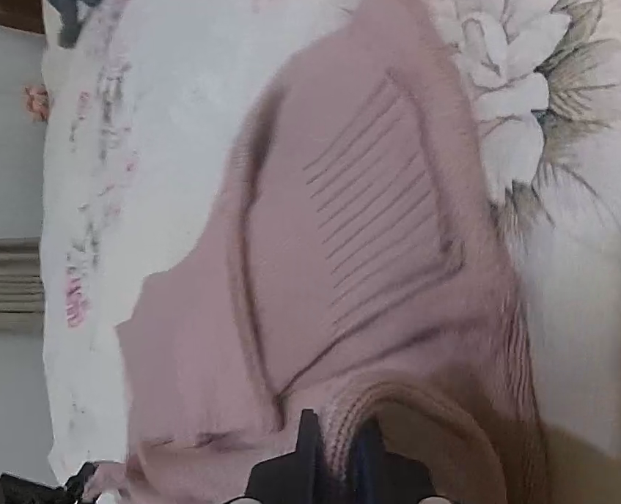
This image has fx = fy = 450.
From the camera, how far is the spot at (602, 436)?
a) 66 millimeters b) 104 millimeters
b)
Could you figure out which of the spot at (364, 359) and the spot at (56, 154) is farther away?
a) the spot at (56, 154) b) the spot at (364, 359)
a)
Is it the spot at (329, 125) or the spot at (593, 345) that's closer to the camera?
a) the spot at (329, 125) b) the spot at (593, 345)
b)
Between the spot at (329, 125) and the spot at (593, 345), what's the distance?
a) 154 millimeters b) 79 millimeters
a)
